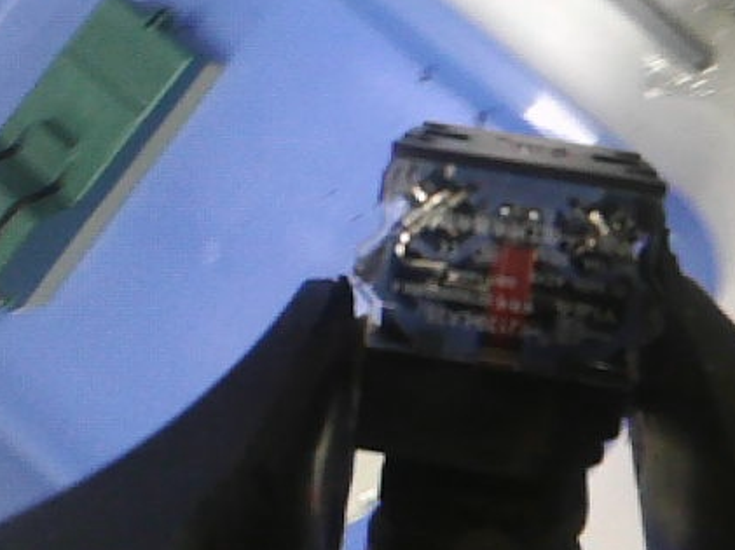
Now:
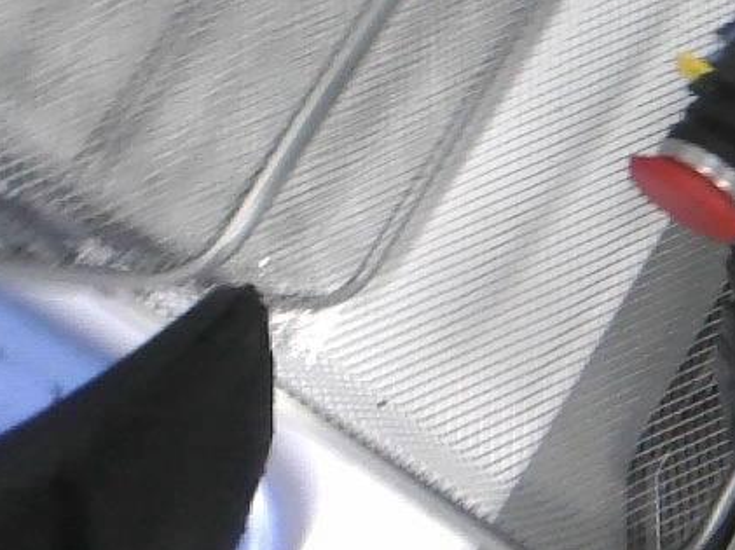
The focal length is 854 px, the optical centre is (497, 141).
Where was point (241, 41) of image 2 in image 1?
out of view
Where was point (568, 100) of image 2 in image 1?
out of view
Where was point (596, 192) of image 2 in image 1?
out of view
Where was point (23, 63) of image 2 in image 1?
out of view
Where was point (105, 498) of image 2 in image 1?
on the gripper
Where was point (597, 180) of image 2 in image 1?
out of view
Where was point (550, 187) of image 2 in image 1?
out of view
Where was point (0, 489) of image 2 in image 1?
on the gripper
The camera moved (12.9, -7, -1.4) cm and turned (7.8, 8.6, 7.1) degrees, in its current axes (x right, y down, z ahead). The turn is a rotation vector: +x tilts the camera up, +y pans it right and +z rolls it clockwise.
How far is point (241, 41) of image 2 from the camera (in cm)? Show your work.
In image 1: out of view, so can't triangulate
Depth by eye ≈ 35.1 cm
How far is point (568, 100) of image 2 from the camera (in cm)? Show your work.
In image 1: out of view, so can't triangulate
Depth by eye ≈ 35.6 cm
